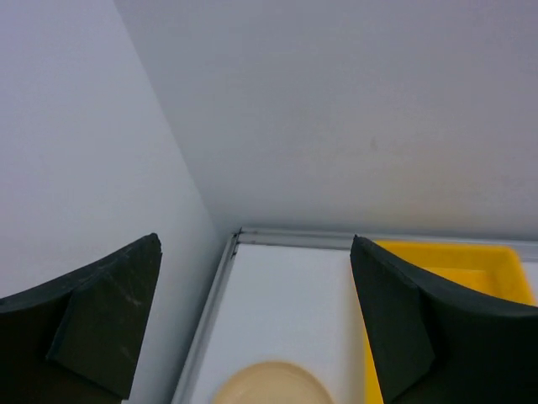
[request] Is the round cream plastic plate @ (266, 382) at a distance of less than 30 cm from the tips of the gripper fingers? Answer yes or no.
[reply] No
